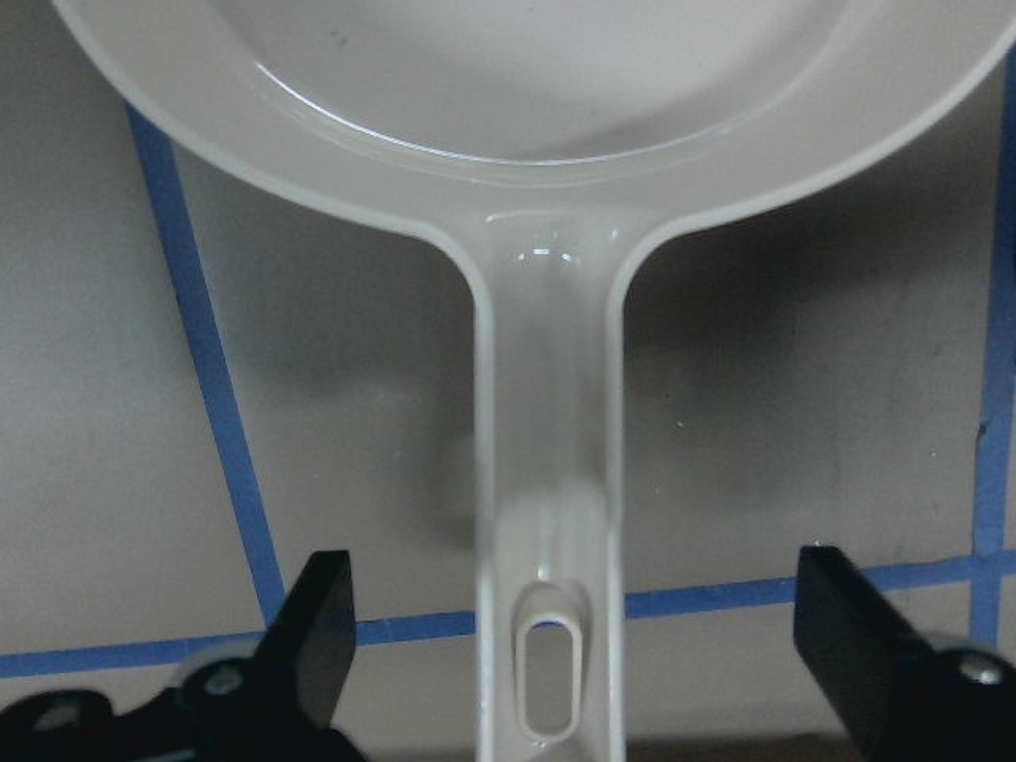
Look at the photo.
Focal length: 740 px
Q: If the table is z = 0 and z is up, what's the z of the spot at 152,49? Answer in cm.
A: 3.6 cm
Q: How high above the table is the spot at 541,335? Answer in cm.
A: 6.4 cm
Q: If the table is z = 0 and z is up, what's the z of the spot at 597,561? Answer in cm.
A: 7.9 cm
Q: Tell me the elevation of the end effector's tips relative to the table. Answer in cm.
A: 7.5 cm
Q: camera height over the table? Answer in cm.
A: 21.5 cm
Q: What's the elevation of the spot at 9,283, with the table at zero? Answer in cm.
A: 0.0 cm
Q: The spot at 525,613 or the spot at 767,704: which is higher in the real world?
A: The spot at 525,613
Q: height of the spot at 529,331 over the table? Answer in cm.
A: 6.4 cm
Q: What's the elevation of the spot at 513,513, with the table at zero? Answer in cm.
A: 7.5 cm
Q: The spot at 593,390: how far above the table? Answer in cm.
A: 6.6 cm
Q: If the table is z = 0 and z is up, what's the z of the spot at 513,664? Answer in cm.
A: 8.4 cm
